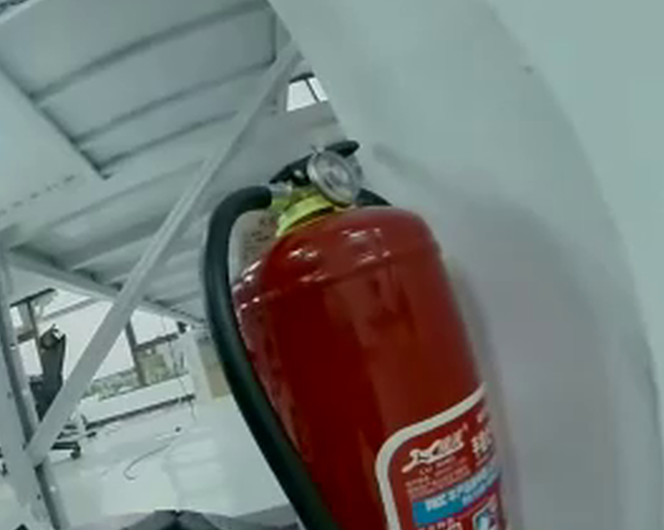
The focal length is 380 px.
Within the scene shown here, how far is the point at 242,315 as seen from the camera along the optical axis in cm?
20.4

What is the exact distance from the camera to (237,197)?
0.666 feet

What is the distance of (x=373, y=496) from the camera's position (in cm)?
16.5

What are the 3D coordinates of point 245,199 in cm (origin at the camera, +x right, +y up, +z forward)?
(-4.6, 3.6, 20.5)

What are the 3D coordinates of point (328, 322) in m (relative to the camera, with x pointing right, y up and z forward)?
(-0.001, -0.027, 0.181)

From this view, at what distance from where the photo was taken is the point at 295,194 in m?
0.233

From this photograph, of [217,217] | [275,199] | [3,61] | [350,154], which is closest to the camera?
[217,217]

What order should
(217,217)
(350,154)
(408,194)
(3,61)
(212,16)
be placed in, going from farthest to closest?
1. (212,16)
2. (3,61)
3. (350,154)
4. (408,194)
5. (217,217)

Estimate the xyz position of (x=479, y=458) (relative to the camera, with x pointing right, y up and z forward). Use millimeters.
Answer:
(78, -91, 181)

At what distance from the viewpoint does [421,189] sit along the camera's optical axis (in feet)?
0.908

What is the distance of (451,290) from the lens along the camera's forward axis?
0.215 m

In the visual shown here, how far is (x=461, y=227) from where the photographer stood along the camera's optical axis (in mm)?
246

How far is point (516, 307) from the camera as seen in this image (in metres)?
0.216

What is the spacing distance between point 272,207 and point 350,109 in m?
0.155

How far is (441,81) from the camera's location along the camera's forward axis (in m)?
0.213

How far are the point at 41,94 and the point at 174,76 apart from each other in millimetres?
309

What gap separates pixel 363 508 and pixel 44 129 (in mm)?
956

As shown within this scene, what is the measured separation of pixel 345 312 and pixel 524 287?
0.098 meters

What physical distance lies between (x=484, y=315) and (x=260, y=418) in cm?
16.3

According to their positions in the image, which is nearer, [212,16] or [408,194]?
[408,194]

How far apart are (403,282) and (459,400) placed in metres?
0.062

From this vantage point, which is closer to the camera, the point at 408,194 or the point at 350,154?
the point at 408,194
